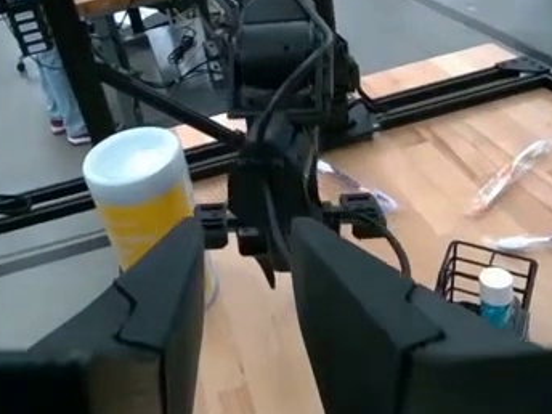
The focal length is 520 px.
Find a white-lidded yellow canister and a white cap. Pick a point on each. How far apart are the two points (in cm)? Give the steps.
White-lidded yellow canister: at (133, 166), depth ≈ 52.6 cm
White cap: at (493, 278), depth ≈ 40.6 cm
Gap in the image plane ≈ 31.0 cm
Depth gap = 52.6 - 40.6 = 12.0 cm
Distance = √(gap in the image plane² + depth gap²) = √(31.0² + 12.0²) = 33.2 cm
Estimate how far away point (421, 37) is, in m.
3.02
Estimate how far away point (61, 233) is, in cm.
216.3
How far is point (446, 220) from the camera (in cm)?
66.4
